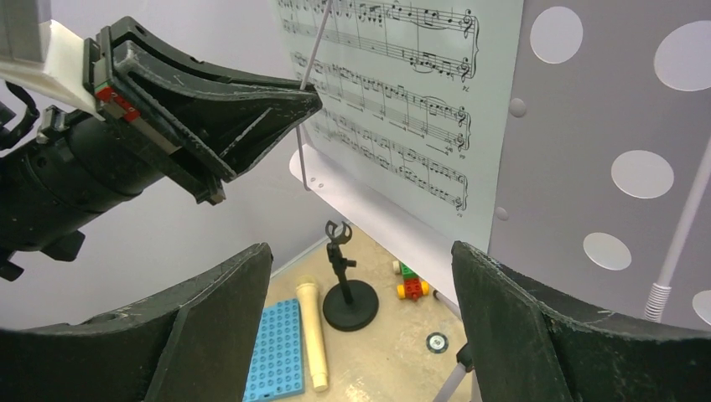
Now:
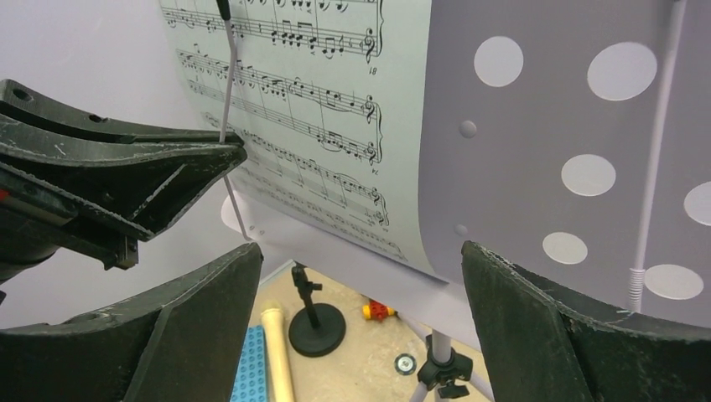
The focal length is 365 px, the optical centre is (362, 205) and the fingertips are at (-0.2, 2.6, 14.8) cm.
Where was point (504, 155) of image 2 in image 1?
[554, 138]
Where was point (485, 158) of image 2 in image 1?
[533, 140]
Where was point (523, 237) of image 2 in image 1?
[565, 232]
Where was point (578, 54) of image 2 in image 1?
[646, 32]
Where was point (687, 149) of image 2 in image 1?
out of view
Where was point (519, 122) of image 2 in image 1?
[573, 104]
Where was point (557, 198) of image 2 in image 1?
[604, 196]
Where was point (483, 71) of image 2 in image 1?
[538, 45]
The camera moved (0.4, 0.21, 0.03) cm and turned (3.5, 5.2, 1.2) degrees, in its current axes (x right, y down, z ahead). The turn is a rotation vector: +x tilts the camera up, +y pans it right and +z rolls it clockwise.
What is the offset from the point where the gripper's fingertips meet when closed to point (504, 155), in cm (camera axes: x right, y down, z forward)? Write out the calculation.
Same point in image 1: (554, 138)
Lens distortion: small
With the camera's turn undone = (554, 138) rotated by (-3.5, -5.2, -1.2) degrees = (511, 160)
Parallax in x = 511 - 504 = 7 px, too small to triangulate
Depth: about 17.1 cm
Right of the camera = (x - centre x) * depth / focal length = (504 - 362) * 17.1 / 365 = 6.7 cm
Down from the camera = (y - centre y) * depth / focal length = (155 - 205) * 17.1 / 365 = -2.3 cm
Offset = (right, down, depth) - fingertips = (6.7, -2.3, 17.1) - (-0.2, 2.6, 14.8) = (6.9, -4.9, 2.3) cm
Between the fingers? no
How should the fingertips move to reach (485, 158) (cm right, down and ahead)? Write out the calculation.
Same point in image 1: (533, 140)
Lens distortion: small
With the camera's turn undone = (533, 140) rotated by (-3.5, -5.2, -1.2) degrees = (492, 162)
Parallax in x = 492 - 485 = 7 px, too small to triangulate
Depth: about 17.8 cm
Right of the camera = (x - centre x) * depth / focal length = (485 - 362) * 17.8 / 365 = 6.0 cm
Down from the camera = (y - centre y) * depth / focal length = (158 - 205) * 17.8 / 365 = -2.3 cm
Offset = (right, down, depth) - fingertips = (6.0, -2.3, 17.8) - (-0.2, 2.6, 14.8) = (6.2, -4.9, 3.0) cm
Between the fingers? no
